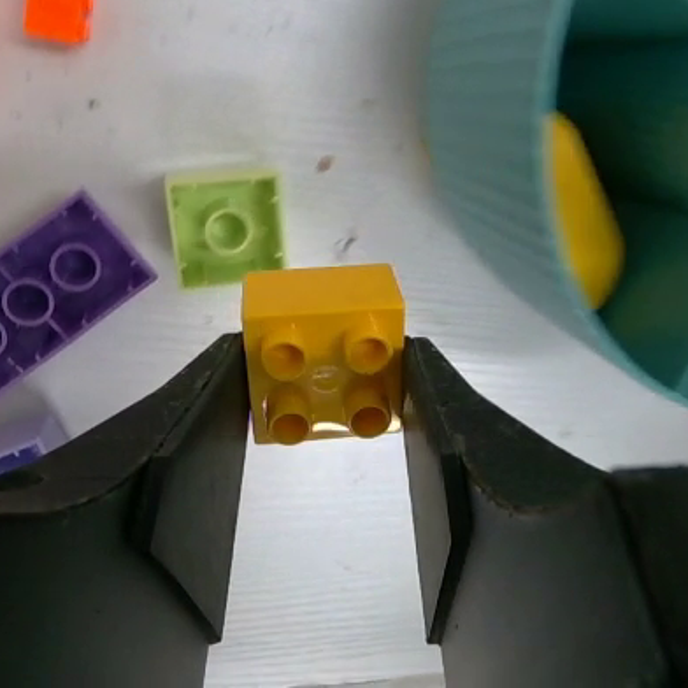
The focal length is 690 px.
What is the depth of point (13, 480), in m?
0.07
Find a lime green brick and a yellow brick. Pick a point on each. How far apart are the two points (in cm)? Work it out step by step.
Lime green brick: at (227, 227), depth ~ 19.6 cm
Yellow brick: at (323, 329), depth ~ 13.3 cm
Gap in the image plane ~ 3.9 cm
Depth gap = 19.6 - 13.3 = 6.3 cm
Total distance = sqrt(gap in the image plane**2 + depth gap**2) = sqrt(3.9**2 + 6.3**2) = 7.4 cm
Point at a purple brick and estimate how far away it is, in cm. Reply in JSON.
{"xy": [71, 271], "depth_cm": 19.0}
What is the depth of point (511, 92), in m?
0.14
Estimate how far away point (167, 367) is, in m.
0.22
